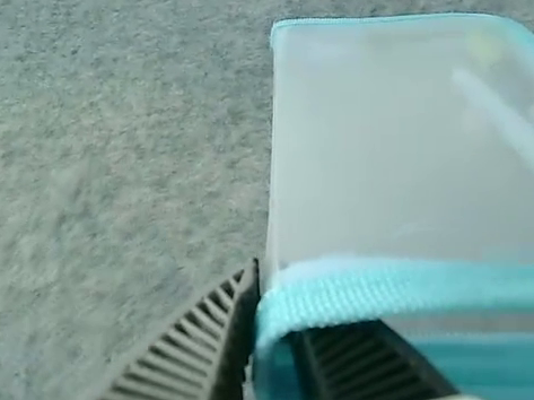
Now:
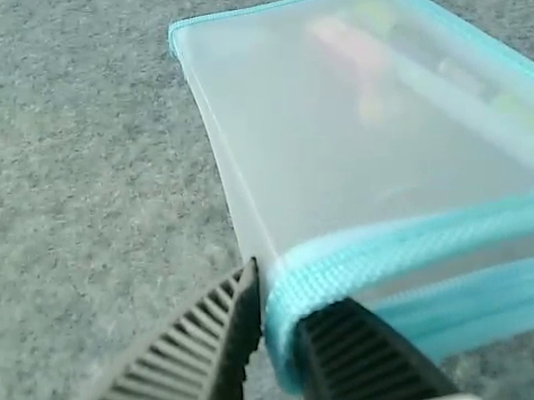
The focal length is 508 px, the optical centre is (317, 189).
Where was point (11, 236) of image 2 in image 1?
[117, 203]
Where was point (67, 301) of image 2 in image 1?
[165, 271]
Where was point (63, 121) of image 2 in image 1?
[171, 99]
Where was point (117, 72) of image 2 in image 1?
[224, 58]
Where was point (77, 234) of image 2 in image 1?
[177, 209]
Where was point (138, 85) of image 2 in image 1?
[243, 72]
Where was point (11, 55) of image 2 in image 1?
[125, 31]
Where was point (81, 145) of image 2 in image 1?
[187, 124]
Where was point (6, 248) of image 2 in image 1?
[111, 214]
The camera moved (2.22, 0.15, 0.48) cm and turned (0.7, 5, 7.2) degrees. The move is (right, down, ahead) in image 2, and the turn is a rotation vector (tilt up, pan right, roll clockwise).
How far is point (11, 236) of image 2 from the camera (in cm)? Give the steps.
Same point in image 1: (117, 203)
Lens distortion: small
Corrected for the turn = (117, 203) rotated by (-0.7, -5, -7.2) degrees = (68, 239)
Shift in x = 68 - 11 = 57 px
Pixels from centre = 68 - 317 = -249 px
Depth = (focal length * move right - pixels from centre * move ahead) / shift = (508 * 2.22 - (-249) * 0.48) / 57 = (1127.76 - (-119.52)) / 57 = 1247.28 / 57 = 21.9 cm
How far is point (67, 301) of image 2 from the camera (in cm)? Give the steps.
Same point in image 1: (165, 271)
Lens distortion: small
Corrected for the turn = (165, 271) rotated by (-0.7, -5, -7.2) degrees = (127, 302)
Shift in x = 127 - 67 = 60 px
Pixels from centre = 127 - 317 = -190 px
Depth = (focal length * move right - pixels from centre * move ahead) / shift = (508 * 2.22 - (-190) * 0.48) / 60 = (1127.76 - (-91.2)) / 60 = 1218.96 / 60 = 20.3 cm
